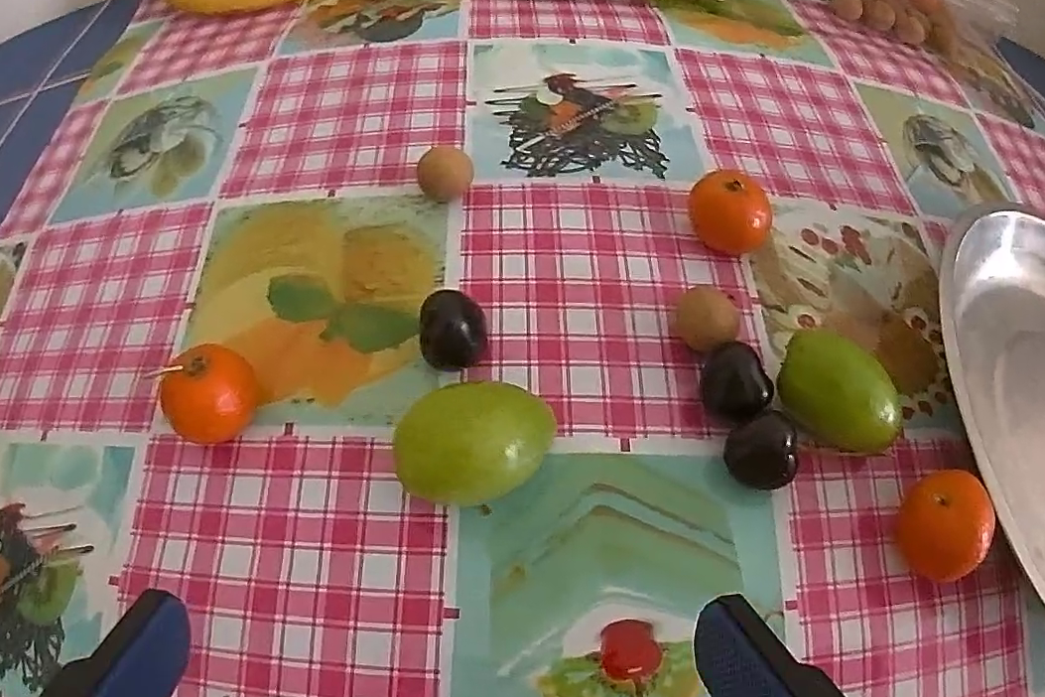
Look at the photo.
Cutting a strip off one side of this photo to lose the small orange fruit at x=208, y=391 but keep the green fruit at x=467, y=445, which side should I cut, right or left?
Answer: left
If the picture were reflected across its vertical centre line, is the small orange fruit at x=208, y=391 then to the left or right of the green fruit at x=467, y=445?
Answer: right
